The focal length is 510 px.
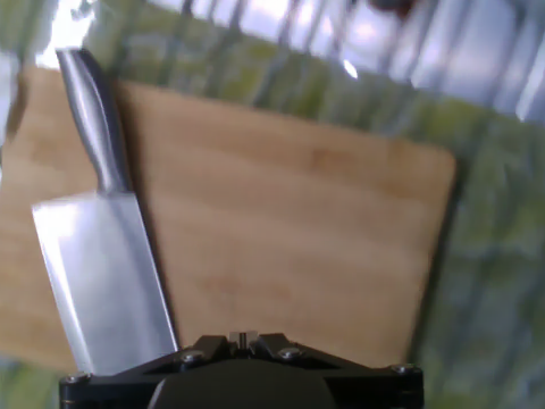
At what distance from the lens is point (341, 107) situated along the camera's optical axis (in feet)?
1.266

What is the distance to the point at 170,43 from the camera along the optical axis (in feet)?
1.291

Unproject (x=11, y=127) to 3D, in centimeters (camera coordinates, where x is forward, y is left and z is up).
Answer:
(38.6, 20.0, 5.9)

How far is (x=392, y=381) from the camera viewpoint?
12.1 centimetres

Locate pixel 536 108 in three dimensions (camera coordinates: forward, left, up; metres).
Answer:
(0.377, -0.189, 0.069)

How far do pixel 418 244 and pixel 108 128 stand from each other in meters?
0.235

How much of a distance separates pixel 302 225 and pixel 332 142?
0.064 m

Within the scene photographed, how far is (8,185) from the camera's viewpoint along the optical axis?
389mm

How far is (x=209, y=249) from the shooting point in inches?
14.99

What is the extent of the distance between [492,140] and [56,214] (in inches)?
12.84

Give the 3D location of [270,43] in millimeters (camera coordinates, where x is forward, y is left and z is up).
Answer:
(388, 1, 122)

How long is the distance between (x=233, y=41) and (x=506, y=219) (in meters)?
0.241

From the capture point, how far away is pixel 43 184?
38.7cm

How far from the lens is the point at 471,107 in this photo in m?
0.380

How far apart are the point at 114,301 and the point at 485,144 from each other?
296mm

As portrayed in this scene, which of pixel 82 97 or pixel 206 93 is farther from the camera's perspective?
pixel 206 93

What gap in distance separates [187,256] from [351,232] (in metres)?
0.122

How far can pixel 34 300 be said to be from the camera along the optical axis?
392 mm

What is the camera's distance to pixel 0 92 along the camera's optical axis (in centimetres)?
38.5

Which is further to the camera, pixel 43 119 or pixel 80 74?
pixel 43 119
